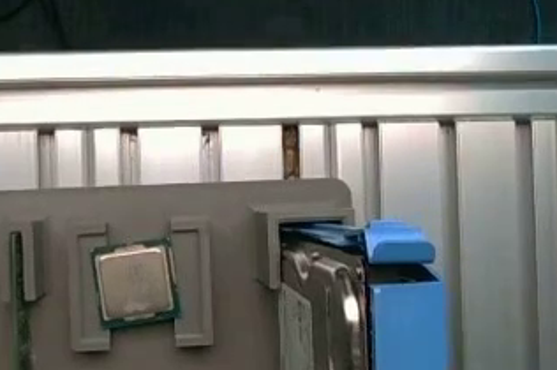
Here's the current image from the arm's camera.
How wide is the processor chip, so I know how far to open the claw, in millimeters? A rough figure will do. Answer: about 35 mm
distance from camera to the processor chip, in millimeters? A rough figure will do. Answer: about 320 mm
